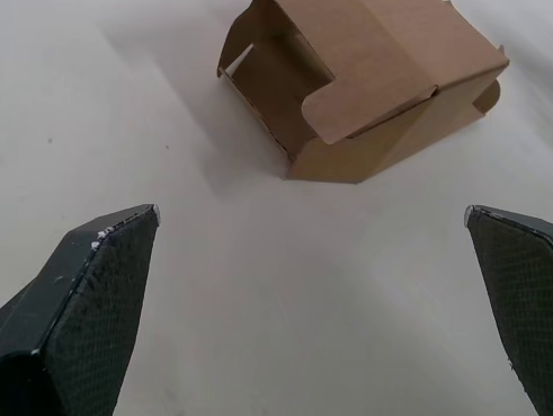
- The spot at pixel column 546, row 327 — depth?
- 7.3cm
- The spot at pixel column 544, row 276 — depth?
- 7.4cm
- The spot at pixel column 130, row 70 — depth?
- 20.6cm
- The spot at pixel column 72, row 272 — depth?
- 6.5cm
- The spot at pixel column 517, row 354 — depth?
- 8.2cm
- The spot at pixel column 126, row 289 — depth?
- 8.1cm
